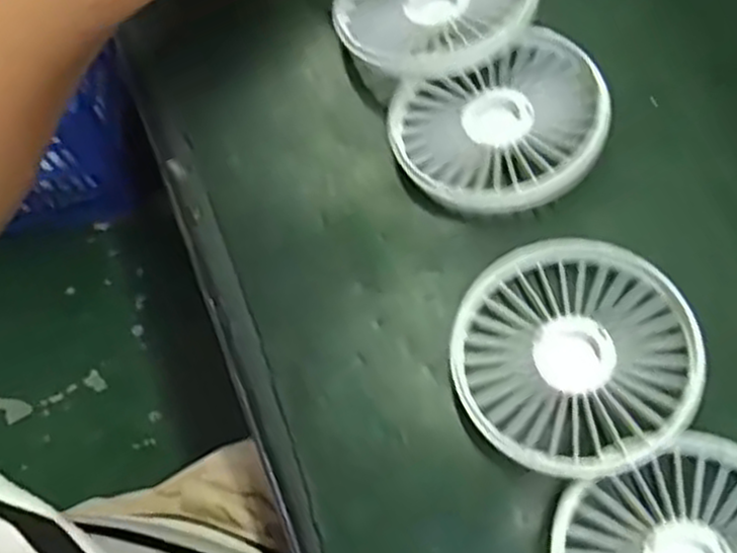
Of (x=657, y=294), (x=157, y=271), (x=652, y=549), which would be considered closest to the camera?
(x=652, y=549)

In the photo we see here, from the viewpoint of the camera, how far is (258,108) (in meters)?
0.360

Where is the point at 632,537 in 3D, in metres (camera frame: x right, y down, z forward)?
(0.091, 0.090, 0.270)

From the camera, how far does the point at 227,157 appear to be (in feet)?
1.149

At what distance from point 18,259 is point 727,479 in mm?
1067

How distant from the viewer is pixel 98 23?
0.328m

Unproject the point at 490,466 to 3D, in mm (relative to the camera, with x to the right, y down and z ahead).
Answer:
(45, 70, 292)

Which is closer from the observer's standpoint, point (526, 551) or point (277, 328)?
point (526, 551)

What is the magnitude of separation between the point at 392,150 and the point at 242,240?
0.242ft

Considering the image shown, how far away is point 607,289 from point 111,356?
0.913 meters

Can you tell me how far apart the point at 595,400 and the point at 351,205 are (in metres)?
0.123

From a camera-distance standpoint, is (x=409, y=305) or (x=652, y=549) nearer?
(x=652, y=549)

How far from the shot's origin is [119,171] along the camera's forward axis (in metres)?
1.120

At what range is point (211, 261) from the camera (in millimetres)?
334

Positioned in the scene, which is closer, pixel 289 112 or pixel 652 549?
pixel 652 549

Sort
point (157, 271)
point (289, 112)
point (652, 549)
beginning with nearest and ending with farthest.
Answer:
point (652, 549) → point (289, 112) → point (157, 271)

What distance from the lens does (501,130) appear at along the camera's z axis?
0.330 m

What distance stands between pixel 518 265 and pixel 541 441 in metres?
0.069

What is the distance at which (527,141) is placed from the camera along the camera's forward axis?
1.060 ft

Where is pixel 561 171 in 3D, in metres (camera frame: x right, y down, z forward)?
(0.075, -0.041, 0.307)

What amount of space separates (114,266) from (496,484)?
95.4 cm

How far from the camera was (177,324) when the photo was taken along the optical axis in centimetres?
111.1

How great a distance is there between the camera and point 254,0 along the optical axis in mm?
386
